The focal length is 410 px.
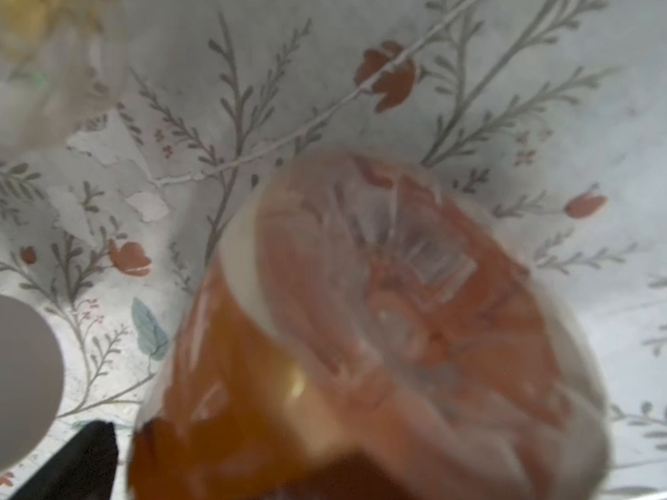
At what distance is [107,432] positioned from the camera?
8.9 cm

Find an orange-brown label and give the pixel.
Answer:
[213, 408]

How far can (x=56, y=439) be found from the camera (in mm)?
162

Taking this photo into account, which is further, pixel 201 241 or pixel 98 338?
pixel 98 338

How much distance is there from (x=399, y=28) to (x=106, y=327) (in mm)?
115

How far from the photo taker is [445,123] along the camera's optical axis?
0.283ft

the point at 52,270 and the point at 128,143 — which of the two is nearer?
the point at 128,143

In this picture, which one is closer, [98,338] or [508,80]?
[508,80]

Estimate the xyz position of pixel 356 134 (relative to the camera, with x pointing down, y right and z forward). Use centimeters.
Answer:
(-2.4, 0.4, 8.8)

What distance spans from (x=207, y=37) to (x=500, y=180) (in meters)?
0.068

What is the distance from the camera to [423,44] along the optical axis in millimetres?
78

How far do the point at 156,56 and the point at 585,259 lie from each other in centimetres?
10.4

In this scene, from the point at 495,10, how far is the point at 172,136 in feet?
0.230

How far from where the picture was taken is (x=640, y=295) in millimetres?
106

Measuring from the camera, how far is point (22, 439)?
0.298ft

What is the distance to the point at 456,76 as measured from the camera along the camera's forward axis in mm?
81

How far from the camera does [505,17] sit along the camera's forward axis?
0.247 feet

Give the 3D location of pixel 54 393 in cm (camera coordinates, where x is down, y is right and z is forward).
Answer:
(3.4, -7.1, 10.0)
